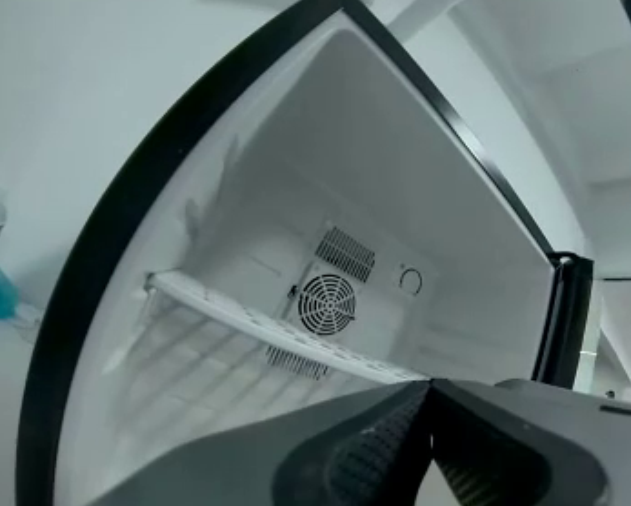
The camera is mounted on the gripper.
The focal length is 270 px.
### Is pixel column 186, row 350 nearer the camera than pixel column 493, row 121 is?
yes

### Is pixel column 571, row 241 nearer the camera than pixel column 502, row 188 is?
no

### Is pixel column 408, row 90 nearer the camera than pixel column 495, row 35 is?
yes

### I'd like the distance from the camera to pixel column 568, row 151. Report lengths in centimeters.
156.7 cm

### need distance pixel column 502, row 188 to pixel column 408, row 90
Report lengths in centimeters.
13.3 cm

